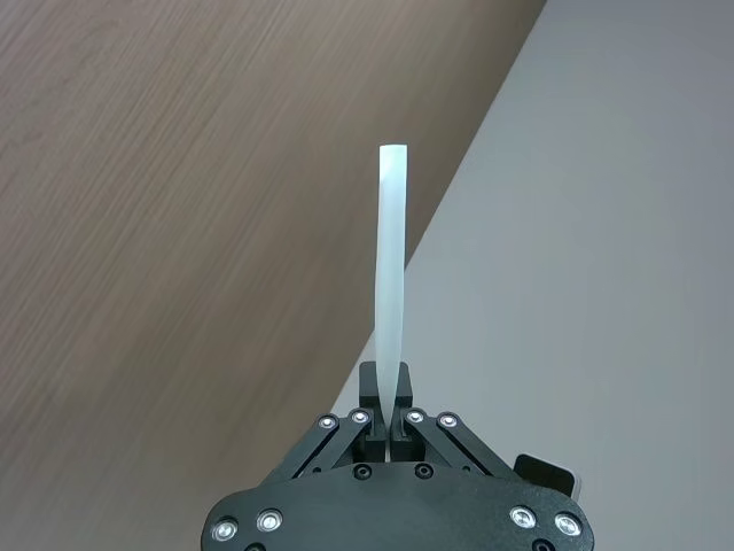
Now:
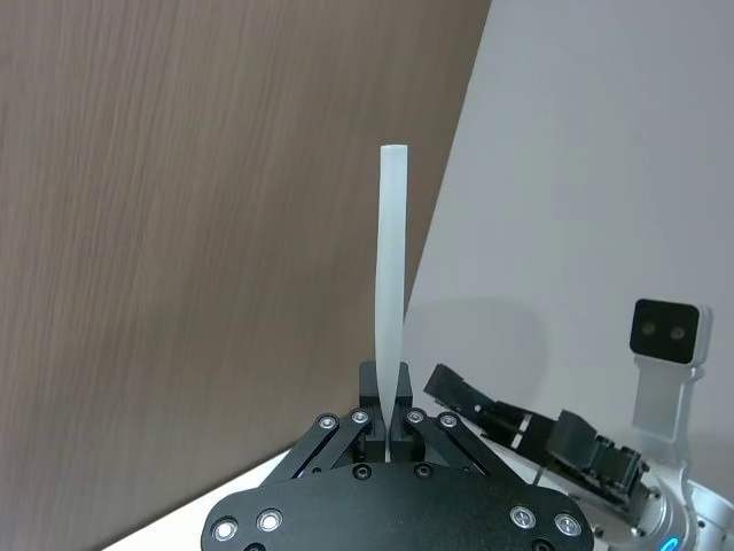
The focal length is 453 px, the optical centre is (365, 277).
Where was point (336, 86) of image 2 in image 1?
[313, 219]
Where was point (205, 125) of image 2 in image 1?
[190, 229]
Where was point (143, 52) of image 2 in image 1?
[159, 157]
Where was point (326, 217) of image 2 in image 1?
[270, 331]
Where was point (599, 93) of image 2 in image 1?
[527, 278]
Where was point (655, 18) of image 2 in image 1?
[576, 233]
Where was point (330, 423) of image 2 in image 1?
on the gripper
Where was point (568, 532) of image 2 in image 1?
on the gripper
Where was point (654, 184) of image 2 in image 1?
[562, 367]
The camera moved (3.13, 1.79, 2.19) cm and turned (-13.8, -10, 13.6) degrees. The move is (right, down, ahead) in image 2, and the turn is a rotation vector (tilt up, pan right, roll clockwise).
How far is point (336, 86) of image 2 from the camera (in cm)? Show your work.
Same point in image 1: (313, 219)
Lens distortion: small
With the camera's turn undone = (313, 219) rotated by (13.8, 10, -13.6) degrees = (365, 109)
Shift in x = 365 - 336 = 29 px
Pixels from centre = 365 - 365 = 0 px
Depth = (focal length · move right - pixels from centre · move ahead) / shift = (453 · 3.13 - 0 · 2.19) / 29 = (1417.89 - 0) / 29 = 1417.89 / 29 = 48.9 cm
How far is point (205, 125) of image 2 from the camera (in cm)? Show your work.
Same point in image 1: (190, 229)
Lens distortion: small
With the camera's turn undone = (190, 229) rotated by (13.8, 10, -13.6) degrees = (251, 154)
Shift in x = 251 - 205 = 46 px
Pixels from centre = 251 - 365 = -114 px
Depth = (focal length · move right - pixels from centre · move ahead) / shift = (453 · 3.13 - (-114) · 2.19) / 46 = (1417.89 - (-249.66)) / 46 = 1667.55 / 46 = 36.3 cm
